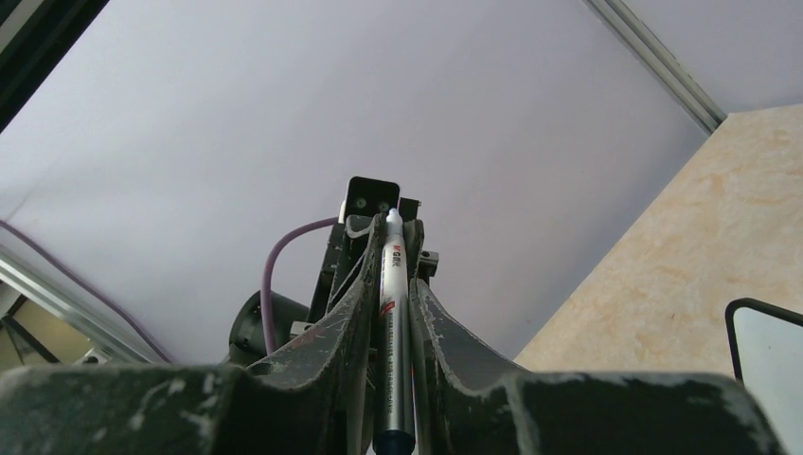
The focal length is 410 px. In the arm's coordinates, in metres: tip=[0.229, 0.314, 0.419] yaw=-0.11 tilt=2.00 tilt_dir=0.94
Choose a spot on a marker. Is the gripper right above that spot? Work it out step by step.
Marker: pixel (394, 426)
Spot straight below the gripper: (390, 286)
Error right in the picture ≈ -0.004 m
Error up in the picture ≈ -0.068 m
Picture right, in the arm's axes = (cos(yaw), sin(yaw)) = (cos(-0.11), sin(-0.11)) = (0.994, -0.110)
Picture up, in the arm's axes = (-sin(yaw), cos(yaw)) = (0.110, 0.994)
Move = error right × picture right + error up × picture up = -0.004 × (0.994, -0.110) + (-0.068) × (0.110, 0.994) = (-0.011, -0.067) m
Target = tip + move = (0.229, 0.314) + (-0.011, -0.067) = (0.218, 0.247) m
Distance to move = √((-0.011)² + (-0.067)²) = 0.068 m
Lined up (within 0.02 m)? 0.068 ≥ 0.02, so no
